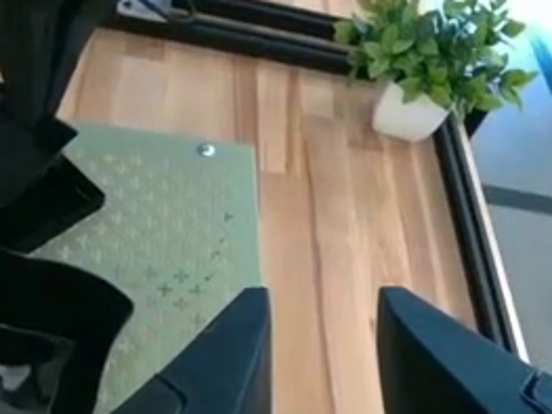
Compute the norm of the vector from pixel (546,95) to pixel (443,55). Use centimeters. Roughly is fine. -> My estimate is 199 centimeters.
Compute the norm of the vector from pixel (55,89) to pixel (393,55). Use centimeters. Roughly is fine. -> My estimate is 36 centimeters.
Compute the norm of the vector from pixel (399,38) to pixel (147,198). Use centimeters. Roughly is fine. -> My estimate is 32 centimeters.
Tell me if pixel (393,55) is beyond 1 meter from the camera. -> no
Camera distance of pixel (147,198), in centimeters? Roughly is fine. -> The camera is 37 centimeters from pixel (147,198).
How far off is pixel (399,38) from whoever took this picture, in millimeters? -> 593 millimeters or so.
